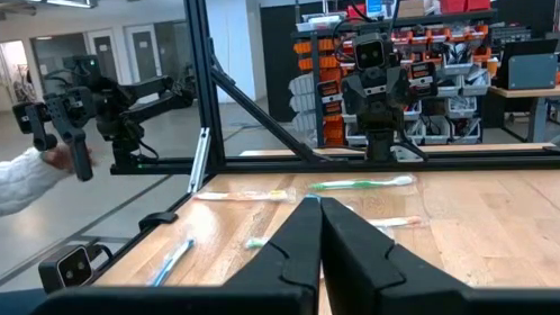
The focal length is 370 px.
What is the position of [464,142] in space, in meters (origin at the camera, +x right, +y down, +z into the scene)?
(1.118, -0.093, 2.188)

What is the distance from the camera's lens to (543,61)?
6.494 feet

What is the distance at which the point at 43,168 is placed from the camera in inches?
23.63

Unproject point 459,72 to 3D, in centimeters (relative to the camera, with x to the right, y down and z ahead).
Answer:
(103.6, -49.1, 208.2)

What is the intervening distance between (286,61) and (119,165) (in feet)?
11.932

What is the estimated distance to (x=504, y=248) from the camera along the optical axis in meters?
0.438

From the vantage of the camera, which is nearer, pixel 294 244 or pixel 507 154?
pixel 294 244

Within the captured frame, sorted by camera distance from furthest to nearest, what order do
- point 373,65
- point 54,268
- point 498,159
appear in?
point 498,159
point 373,65
point 54,268

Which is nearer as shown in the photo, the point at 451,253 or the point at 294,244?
the point at 294,244

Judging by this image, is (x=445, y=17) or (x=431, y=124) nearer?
(x=445, y=17)

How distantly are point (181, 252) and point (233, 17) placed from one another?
4.333 meters

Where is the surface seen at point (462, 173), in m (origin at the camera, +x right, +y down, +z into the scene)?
(0.347, 0.031, 0.689)

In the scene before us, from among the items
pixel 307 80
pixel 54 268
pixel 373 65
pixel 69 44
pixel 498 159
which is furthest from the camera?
pixel 69 44

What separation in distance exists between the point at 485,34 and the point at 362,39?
187.5cm

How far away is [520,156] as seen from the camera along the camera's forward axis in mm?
702

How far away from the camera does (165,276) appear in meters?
0.444

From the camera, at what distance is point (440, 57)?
83.47 inches

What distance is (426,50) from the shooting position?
6.993 ft

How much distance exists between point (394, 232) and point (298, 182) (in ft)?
0.826

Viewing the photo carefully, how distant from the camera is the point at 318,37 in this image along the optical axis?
2715mm

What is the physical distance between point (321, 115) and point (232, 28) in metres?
2.206

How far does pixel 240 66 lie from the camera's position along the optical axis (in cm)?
450.2

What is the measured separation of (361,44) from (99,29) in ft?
16.020
